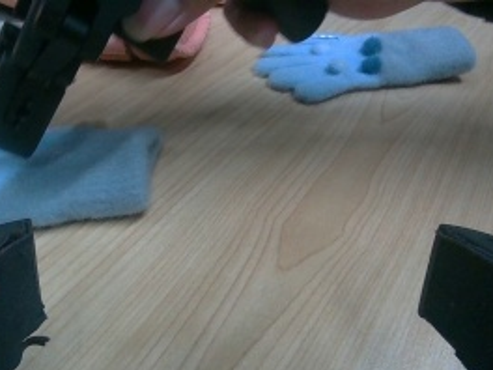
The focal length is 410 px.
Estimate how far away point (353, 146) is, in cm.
21.1
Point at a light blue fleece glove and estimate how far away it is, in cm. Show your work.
Position in the image: (327, 66)
Edge pixels: (267, 78), (467, 41)
Span in the image = sqrt((467 - 267)^2 + (78 - 41)^2) = 203 px
Actual span: about 12.7 cm
Distance from the camera = focal length * actual span / span in the image = 410 * 12.7 / 203 = 25.7 cm
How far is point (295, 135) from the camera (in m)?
0.218
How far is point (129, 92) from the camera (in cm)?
25.4
